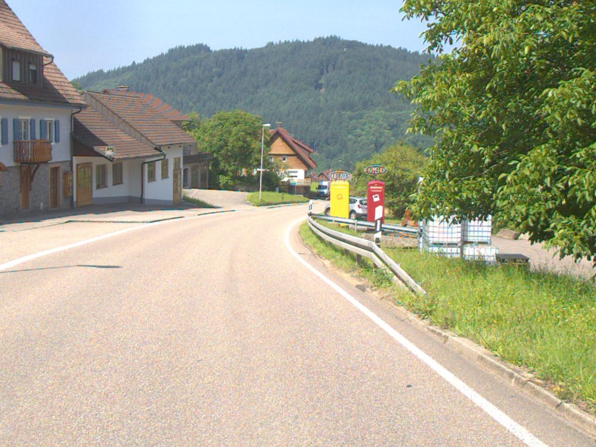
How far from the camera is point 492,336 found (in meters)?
8.58

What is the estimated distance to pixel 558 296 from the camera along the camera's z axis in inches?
416

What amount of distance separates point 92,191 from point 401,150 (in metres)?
28.3

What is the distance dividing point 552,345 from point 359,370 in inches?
64.9

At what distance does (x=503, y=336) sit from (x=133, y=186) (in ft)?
188

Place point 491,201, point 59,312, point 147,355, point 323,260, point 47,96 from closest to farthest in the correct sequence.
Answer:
1. point 147,355
2. point 59,312
3. point 491,201
4. point 323,260
5. point 47,96

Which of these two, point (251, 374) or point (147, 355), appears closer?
point (251, 374)

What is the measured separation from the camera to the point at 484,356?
828 centimetres

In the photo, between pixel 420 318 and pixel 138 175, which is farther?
pixel 138 175

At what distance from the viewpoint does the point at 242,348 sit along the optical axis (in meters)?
8.50

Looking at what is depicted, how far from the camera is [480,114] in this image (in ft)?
44.5

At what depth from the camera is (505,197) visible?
44.6 feet

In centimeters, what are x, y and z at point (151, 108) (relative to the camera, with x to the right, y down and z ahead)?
(-1289, -967, 7513)

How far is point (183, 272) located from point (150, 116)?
56550 mm

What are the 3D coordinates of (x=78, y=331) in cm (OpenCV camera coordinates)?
(-237, 112, 926)

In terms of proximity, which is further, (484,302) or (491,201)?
(491,201)

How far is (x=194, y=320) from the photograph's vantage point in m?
10.1

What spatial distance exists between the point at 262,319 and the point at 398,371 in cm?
312

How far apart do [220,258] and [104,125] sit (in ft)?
137

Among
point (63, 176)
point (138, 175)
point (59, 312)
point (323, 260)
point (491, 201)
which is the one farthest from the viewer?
point (138, 175)

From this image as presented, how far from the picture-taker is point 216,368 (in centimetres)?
752

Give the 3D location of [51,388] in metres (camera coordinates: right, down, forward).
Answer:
(-1.92, 1.22, 6.64)

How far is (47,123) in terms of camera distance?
159 ft
